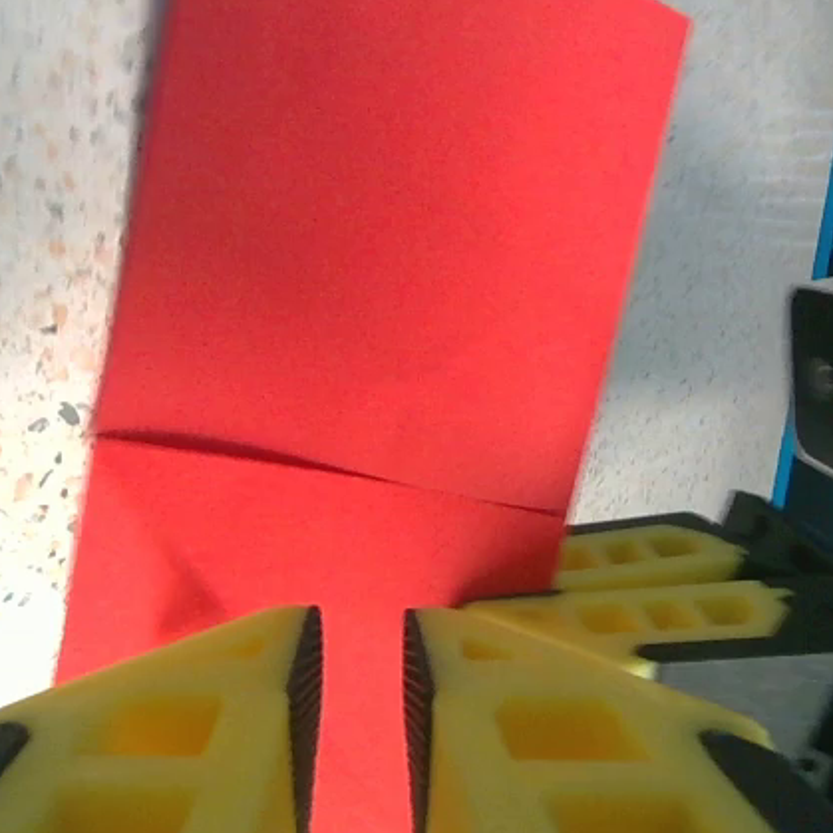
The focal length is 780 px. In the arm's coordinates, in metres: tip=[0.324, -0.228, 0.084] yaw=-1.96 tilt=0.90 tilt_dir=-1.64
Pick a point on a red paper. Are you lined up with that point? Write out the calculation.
Red paper: pixel (402, 138)
Spot straight below the gripper: (53, 492)
Error right in the image ≈ 0.054 m
Error up in the image ≈ 0.063 m
Image right, in the arm's axes = (cos(yaw), sin(yaw)) = (cos(-1.96), sin(-1.96)) = (-0.379, -0.925)
Image up, in the arm's axes = (-sin(yaw), cos(yaw)) = (0.925, -0.379)
Move = error right × image right + error up × image up = 0.054 × (-0.379, -0.925) + 0.063 × (0.925, -0.379) = (0.038, -0.074) m
Goal = tip + move = (0.324, -0.228) + (0.038, -0.074) = (0.362, -0.302) m
Length of the move = √(0.038² + (-0.074)²) = 0.083 m
Lined up (within 0.02 m)? 0.083 ≥ 0.02, so no
